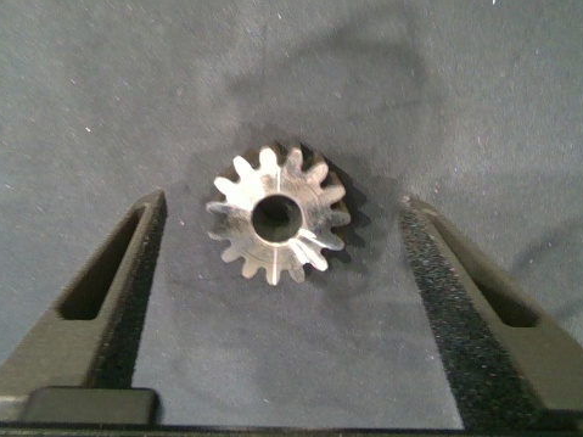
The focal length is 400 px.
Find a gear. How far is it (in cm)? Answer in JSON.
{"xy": [264, 235], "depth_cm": 11.8}
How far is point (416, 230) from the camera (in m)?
0.108
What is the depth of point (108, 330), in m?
0.073
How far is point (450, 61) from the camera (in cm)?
12.0
